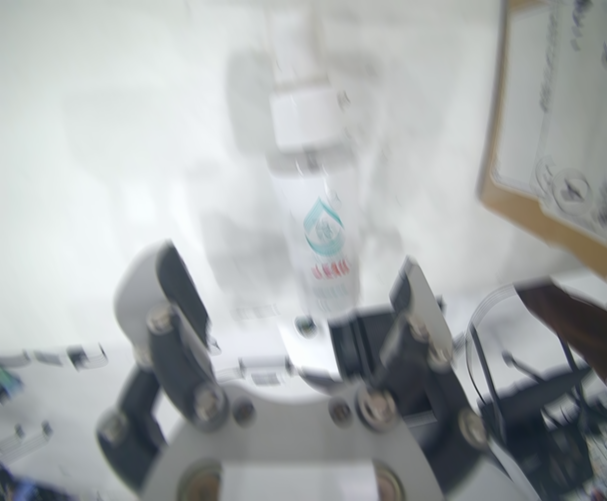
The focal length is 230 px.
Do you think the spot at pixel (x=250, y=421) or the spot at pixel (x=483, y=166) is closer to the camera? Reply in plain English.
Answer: the spot at pixel (x=250, y=421)
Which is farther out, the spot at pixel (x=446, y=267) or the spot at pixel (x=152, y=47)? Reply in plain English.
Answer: I think the spot at pixel (x=446, y=267).
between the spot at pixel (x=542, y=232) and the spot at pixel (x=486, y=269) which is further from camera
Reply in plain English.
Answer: I'd go with the spot at pixel (x=486, y=269).
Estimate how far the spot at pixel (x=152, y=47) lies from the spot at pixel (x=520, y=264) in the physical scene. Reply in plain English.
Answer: 0.271 m or so.
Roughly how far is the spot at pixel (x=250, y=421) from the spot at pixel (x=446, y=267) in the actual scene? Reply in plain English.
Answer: Best guess: 0.167 m.
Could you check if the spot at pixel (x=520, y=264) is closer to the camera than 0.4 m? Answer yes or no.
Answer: yes
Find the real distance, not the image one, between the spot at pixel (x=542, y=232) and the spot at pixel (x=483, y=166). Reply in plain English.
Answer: roughly 0.049 m
